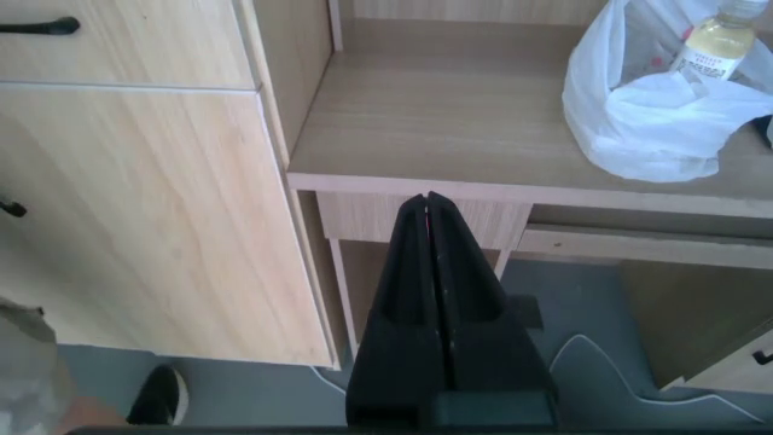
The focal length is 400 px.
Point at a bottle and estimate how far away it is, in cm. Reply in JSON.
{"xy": [720, 41], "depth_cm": 42.7}
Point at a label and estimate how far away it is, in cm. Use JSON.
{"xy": [715, 67], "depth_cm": 43.7}
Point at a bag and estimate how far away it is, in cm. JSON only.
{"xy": [654, 120], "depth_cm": 41.2}
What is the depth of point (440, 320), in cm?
7.7
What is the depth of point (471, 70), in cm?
61.3
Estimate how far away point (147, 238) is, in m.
0.57
